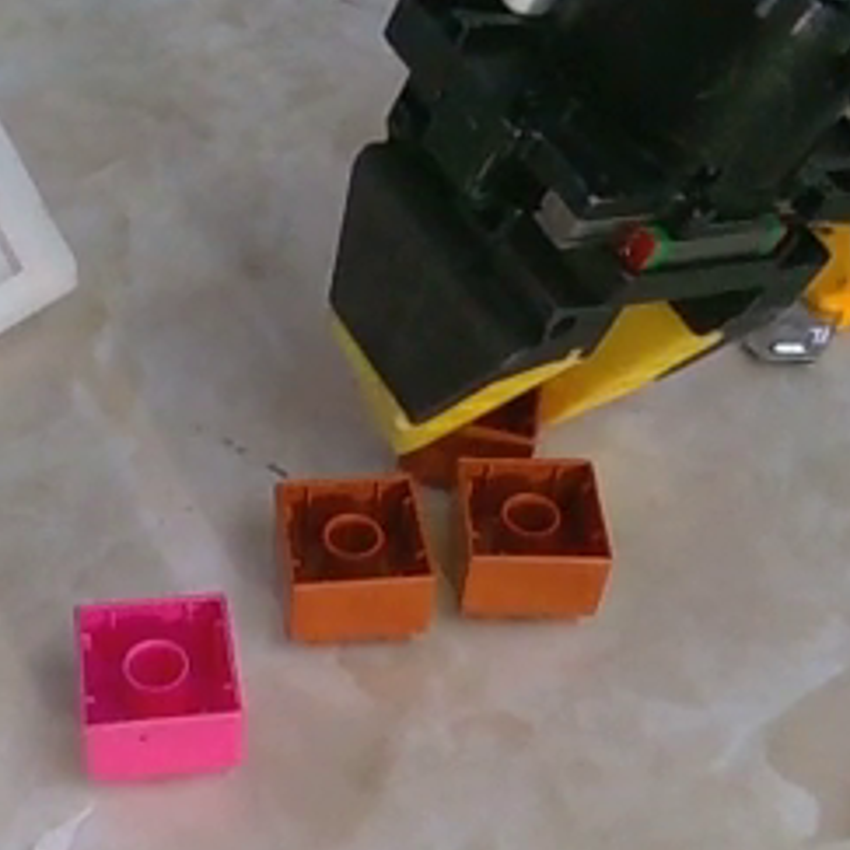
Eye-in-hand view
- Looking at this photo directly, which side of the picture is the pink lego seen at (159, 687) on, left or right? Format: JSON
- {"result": "left"}
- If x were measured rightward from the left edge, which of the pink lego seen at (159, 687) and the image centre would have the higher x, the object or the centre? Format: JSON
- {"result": "the centre"}
